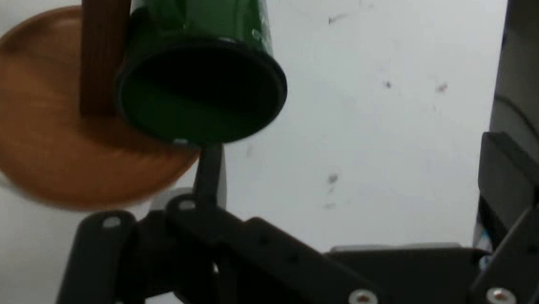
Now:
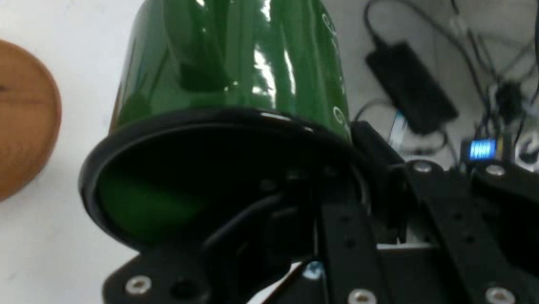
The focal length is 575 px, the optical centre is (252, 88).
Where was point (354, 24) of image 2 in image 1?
hidden
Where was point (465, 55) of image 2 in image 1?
out of view
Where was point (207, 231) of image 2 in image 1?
moved
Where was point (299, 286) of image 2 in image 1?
on the gripper
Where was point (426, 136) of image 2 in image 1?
hidden
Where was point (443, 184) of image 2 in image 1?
on the gripper
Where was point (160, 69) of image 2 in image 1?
moved
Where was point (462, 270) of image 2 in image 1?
on the gripper
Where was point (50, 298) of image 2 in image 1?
out of view
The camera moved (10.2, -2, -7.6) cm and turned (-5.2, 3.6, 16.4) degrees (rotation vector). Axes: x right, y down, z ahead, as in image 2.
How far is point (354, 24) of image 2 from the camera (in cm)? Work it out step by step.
Match in image 1: hidden, so can't triangulate
Depth by eye ~ 131.2 cm
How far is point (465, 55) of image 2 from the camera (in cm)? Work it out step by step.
Match in image 1: out of view, so can't triangulate
Depth by eye ~ 130.7 cm
